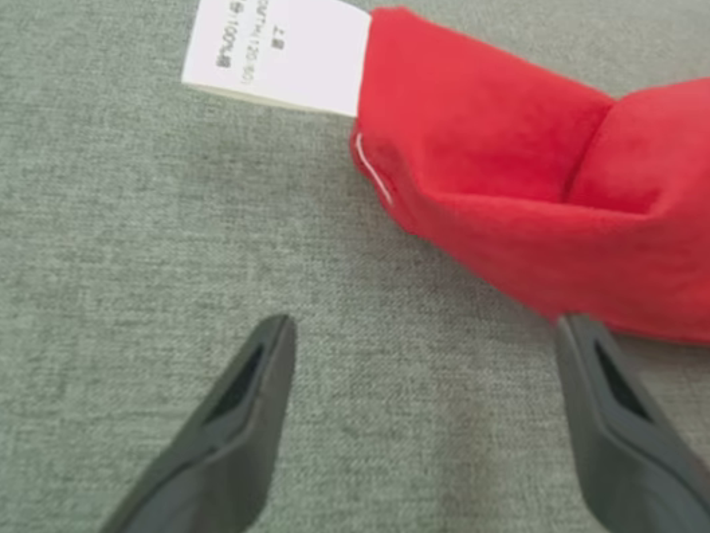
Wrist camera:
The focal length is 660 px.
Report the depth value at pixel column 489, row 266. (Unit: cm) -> About 13 centimetres.
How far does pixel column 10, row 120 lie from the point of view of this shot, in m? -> Pixel column 10, row 120 sits about 0.16 metres away.
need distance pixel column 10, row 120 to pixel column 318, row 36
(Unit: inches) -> Somewhere around 3 inches.
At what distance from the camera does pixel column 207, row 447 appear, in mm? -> Its depth is about 79 millimetres.
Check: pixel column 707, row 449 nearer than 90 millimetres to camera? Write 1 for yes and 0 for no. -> 0
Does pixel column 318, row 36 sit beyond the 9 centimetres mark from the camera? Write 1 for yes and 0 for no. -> 1
